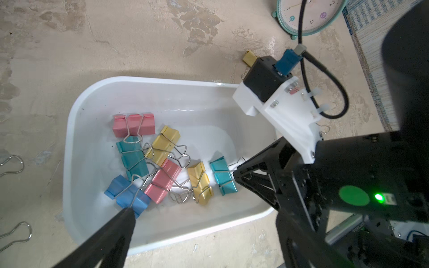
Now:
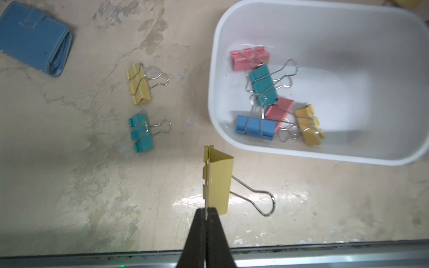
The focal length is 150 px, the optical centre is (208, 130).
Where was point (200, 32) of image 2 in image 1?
[72, 99]
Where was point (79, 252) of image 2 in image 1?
out of view
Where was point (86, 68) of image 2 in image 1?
out of view
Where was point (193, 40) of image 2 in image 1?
[63, 108]
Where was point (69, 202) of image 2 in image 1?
out of view
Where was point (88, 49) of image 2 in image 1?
out of view
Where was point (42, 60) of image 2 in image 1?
out of view
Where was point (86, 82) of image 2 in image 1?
out of view
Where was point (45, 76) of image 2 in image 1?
out of view
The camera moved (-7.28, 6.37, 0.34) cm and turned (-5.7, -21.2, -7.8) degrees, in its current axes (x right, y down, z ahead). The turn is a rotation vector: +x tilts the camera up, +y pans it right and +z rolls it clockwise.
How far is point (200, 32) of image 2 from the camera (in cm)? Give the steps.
Match in image 1: (72, 99)
Lens distortion: small, but non-square pixels can throw off triangulation
Depth ≈ 22.9 cm
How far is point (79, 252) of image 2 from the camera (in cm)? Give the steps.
Match in image 1: out of view, so can't triangulate
Depth ≈ 22.0 cm
